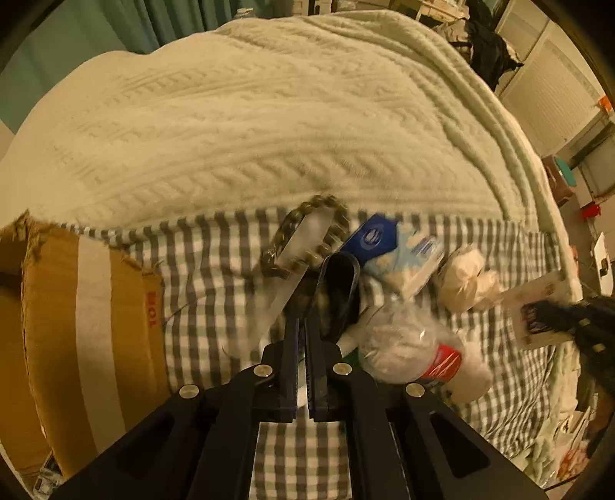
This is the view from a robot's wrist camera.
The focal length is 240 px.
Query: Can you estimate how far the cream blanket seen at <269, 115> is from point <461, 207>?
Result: 21.9 cm
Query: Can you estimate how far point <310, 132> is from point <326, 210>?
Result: 8.5 cm
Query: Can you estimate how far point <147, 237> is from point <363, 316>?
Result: 19.9 cm
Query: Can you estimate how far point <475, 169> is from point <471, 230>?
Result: 8.6 cm
